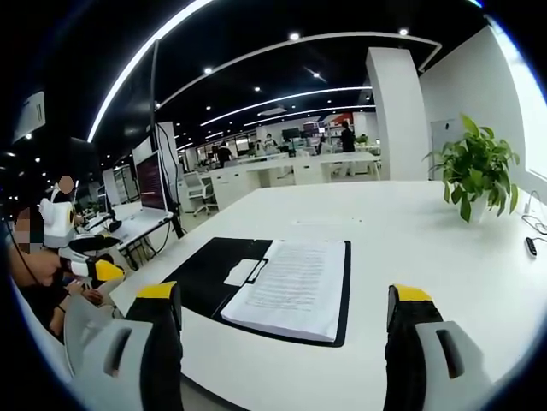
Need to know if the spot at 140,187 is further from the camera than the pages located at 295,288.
yes

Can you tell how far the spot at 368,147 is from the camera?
14.1 feet

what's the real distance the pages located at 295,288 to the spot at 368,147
16.2 feet

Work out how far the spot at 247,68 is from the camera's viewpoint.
9.5 feet

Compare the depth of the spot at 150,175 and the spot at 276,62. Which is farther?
the spot at 276,62

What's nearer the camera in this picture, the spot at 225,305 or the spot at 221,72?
the spot at 225,305

